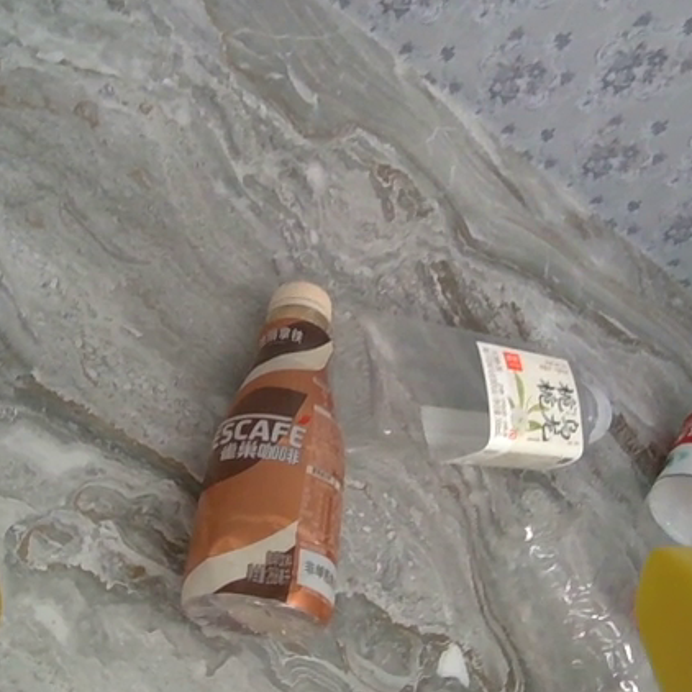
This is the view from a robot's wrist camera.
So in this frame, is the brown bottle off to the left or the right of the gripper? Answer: left
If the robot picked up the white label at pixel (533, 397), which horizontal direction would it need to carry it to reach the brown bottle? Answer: left
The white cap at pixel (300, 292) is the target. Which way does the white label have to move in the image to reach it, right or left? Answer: left
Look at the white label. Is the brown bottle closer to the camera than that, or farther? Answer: closer
